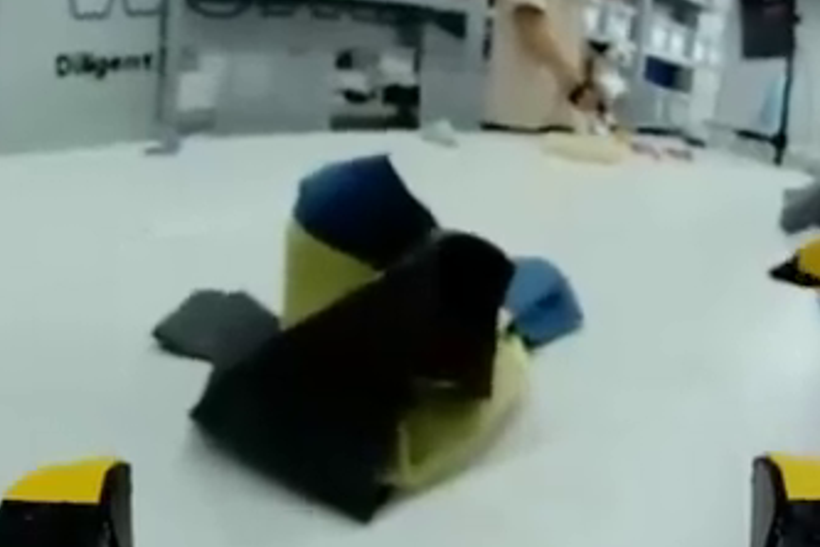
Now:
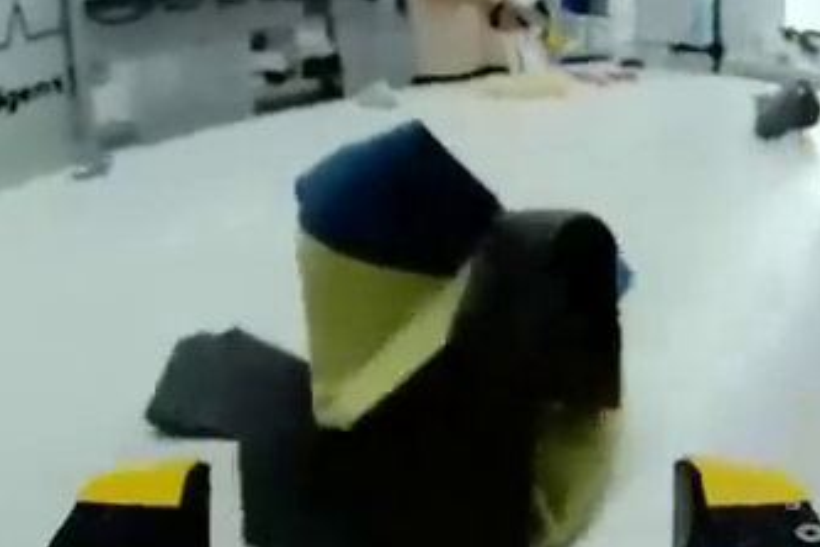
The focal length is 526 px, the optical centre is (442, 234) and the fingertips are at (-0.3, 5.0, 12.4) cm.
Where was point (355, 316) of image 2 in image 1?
[318, 289]
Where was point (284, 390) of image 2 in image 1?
[257, 336]
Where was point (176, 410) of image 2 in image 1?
[177, 337]
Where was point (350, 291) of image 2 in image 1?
[319, 265]
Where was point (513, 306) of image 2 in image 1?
[402, 299]
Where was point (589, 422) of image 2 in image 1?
[466, 405]
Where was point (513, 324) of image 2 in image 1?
[402, 312]
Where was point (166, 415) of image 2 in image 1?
[169, 338]
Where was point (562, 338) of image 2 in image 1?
[442, 333]
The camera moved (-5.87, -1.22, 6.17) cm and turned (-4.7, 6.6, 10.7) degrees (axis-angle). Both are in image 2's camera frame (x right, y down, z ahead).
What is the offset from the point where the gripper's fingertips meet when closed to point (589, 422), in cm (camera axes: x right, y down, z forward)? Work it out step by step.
In image 1: (466, 405)
Lens distortion: noticeable, but triangulation still works here
Without the rotation = (466, 405) rotated by (4.7, -6.6, -10.7) degrees = (432, 357)
Parallax in x = 432 - 589 = -157 px
Pixels from centre = 432 - 442 = -10 px
Depth = (focal length · move right - pixels from centre · move ahead) / parallax = (526 · (-5.87) - (-10) · 6.17) / (-157) = (-3087.62 - (-61.7)) / (-157) = -3025.92 / (-157) = 19.3 cm
Right of the camera ≈ 5.9 cm
Down from the camera ≈ 7.5 cm
From the fingertips = (right, down, depth) - fingertips = (5.9, 7.5, 19.3) - (-0.3, 5.0, 12.4) = (6.2, 2.5, 6.9) cm
Is that point where the fingertips would close? no
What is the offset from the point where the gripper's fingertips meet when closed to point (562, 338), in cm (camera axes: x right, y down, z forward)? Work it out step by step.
In image 1: (442, 333)
Lens distortion: small
Without the rotation = (442, 333) rotated by (4.7, -6.6, -10.7) degrees = (396, 293)
Parallax in x = 396 - 562 = -166 px
Pixels from centre = 396 - 442 = -46 px
Depth = (focal length · move right - pixels from centre · move ahead) / parallax = (526 · (-5.87) - (-46) · 6.17) / (-166) = (-3087.62 - (-283.82)) / (-166) = -2803.8 / (-166) = 16.9 cm
Right of the camera ≈ 4.0 cm
Down from the camera ≈ 3.5 cm
From the fingertips = (right, down, depth) - fingertips = (4.0, 3.5, 16.9) - (-0.3, 5.0, 12.4) = (4.3, -1.5, 4.5) cm
Is that point where the fingertips would close? no
